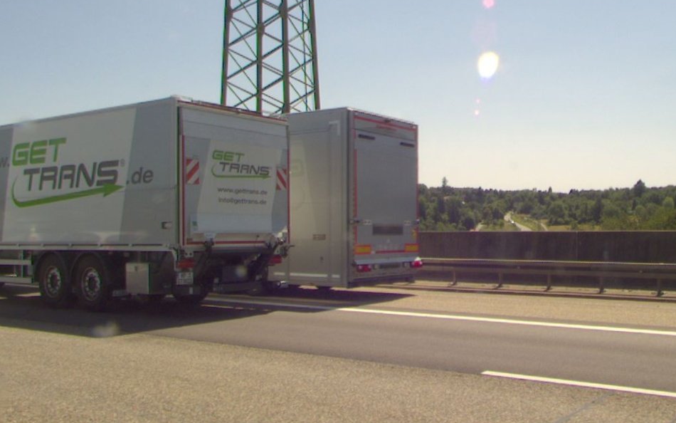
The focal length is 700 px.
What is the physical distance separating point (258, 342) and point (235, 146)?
437cm

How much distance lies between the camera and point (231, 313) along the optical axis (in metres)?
13.3

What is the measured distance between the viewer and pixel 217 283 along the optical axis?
1303 cm

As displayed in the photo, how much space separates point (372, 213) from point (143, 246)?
448cm

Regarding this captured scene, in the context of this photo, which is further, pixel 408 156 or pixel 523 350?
pixel 408 156

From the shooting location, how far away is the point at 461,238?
18762 millimetres

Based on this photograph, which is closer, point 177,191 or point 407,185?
point 177,191

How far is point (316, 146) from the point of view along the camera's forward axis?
614 inches

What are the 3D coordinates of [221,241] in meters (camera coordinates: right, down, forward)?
(-1.99, 0.51, 12.81)

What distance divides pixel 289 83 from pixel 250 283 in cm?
4369

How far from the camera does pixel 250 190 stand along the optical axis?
13414 mm

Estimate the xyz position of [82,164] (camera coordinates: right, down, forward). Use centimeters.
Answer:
(-473, -85, 1422)

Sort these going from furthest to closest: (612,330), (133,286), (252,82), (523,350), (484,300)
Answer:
(252,82)
(484,300)
(133,286)
(612,330)
(523,350)

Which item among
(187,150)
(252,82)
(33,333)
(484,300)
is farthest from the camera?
(252,82)

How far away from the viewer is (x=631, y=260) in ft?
51.3

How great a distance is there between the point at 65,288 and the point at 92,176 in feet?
7.26

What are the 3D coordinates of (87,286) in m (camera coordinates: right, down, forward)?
(-4.66, 1.38, 14.26)

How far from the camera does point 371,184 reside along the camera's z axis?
582 inches

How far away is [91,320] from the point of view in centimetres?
1279

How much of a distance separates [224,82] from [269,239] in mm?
45816

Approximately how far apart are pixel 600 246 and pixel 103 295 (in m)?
10.8

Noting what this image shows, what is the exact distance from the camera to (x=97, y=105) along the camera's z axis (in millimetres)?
14074
